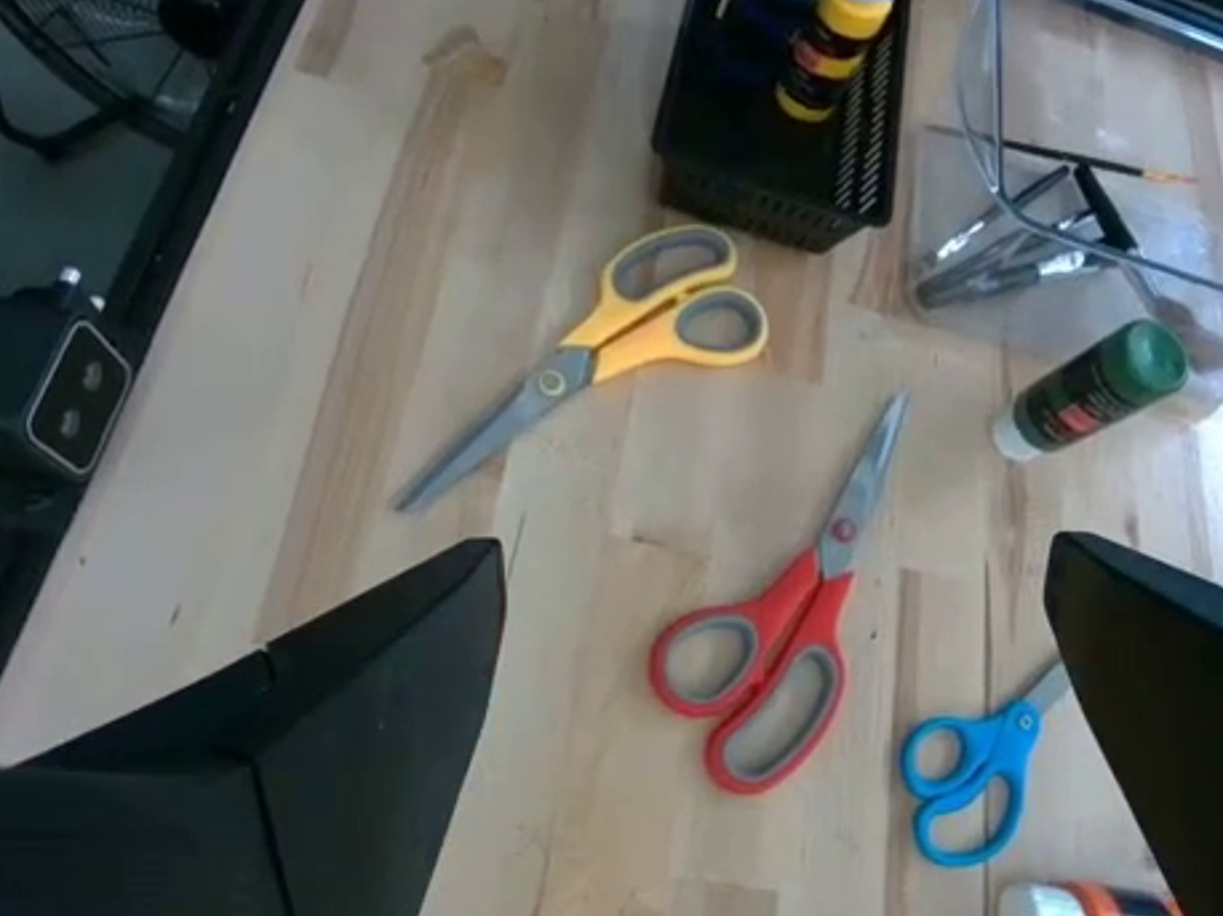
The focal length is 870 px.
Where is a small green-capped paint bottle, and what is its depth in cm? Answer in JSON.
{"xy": [1128, 372], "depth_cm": 34.2}
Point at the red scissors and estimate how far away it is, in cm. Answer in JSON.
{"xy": [783, 623], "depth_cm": 35.5}
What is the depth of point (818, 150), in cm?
46.0
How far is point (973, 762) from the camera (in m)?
0.361
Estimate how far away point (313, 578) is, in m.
0.317
